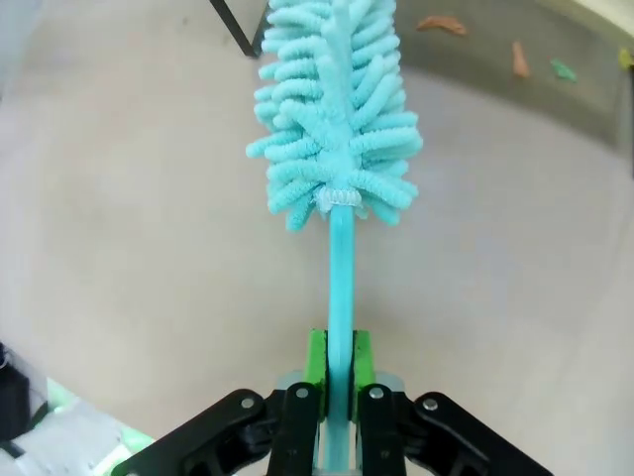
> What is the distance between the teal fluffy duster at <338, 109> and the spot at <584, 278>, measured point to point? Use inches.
Around 11.2 in.
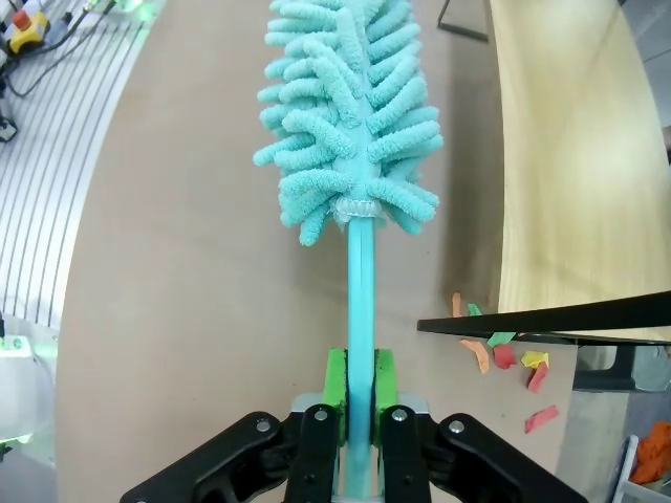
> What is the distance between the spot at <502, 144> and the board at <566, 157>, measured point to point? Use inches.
Around 2.2 in.
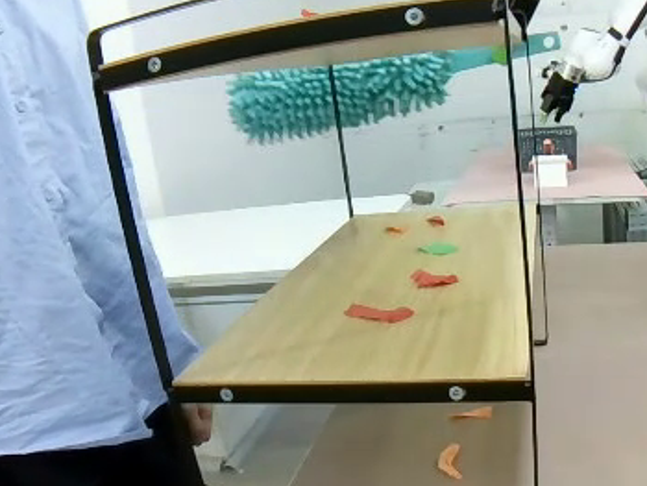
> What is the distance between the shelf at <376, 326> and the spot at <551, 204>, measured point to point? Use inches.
Around 60.9 in.
